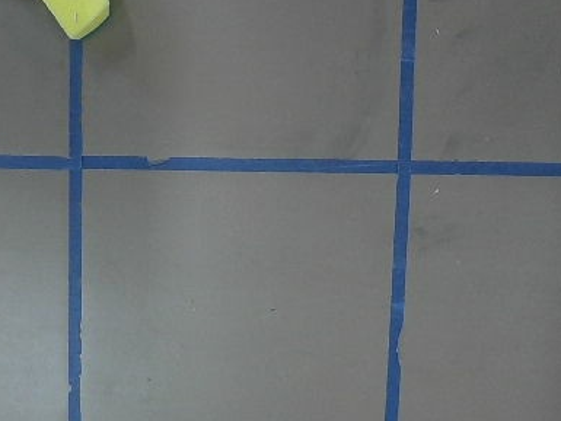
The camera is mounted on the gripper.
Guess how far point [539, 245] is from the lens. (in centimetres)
Roughly 51.3 cm.
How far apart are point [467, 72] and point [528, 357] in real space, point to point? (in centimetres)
~21.7 cm
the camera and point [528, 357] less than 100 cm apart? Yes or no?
yes
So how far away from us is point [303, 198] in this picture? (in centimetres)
50.6 cm, roughly.
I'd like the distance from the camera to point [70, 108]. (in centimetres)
Looks like 49.7 cm.
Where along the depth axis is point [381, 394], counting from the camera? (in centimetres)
About 51.9 cm.
